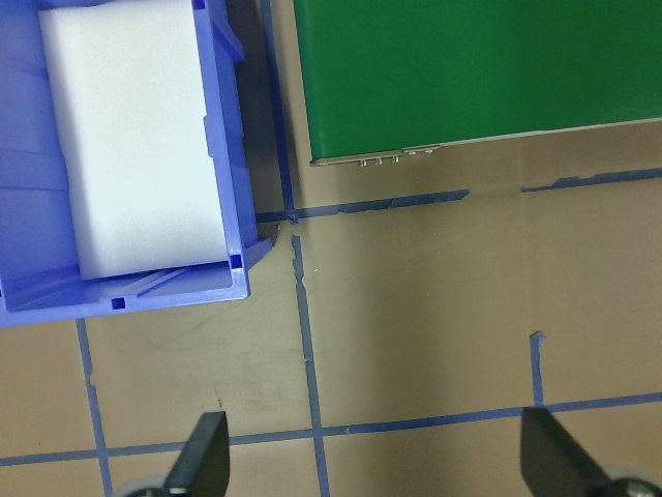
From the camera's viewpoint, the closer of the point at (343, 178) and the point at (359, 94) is the point at (359, 94).
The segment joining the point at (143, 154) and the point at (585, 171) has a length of 435 millimetres.
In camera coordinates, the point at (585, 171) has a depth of 479 millimetres.
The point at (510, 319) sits 499 millimetres from the camera.
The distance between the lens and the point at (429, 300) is 500 millimetres.
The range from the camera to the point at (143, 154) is 457 millimetres.
